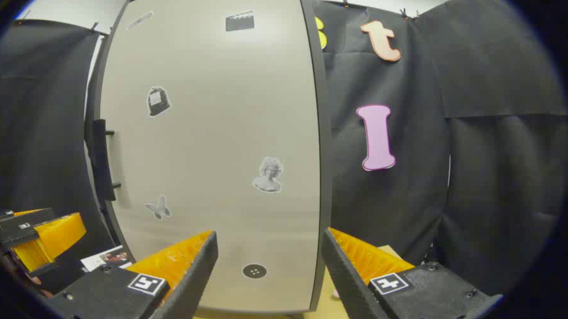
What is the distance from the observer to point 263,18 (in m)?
0.25

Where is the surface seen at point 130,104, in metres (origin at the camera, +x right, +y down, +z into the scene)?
(-0.249, -0.103, 0.249)

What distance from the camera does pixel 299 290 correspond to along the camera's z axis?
0.33m

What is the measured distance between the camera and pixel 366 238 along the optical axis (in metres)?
0.89

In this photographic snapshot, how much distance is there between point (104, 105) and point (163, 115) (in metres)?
0.15

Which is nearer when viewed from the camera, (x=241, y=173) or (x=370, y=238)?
(x=241, y=173)

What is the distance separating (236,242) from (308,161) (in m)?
0.19

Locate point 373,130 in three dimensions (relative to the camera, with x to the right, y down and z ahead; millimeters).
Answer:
(393, -140, 823)

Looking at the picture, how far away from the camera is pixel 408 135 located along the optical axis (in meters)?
0.82

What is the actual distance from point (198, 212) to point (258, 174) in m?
0.12

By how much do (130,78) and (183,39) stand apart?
11.8 cm

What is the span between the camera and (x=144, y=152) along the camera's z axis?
0.865ft

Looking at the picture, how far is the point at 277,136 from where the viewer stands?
276mm

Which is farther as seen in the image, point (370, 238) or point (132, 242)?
point (370, 238)

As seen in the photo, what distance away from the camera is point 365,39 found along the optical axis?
78.0 cm

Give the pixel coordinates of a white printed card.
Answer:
(104, 258)

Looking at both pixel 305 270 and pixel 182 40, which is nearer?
pixel 182 40

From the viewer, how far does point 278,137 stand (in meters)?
0.28
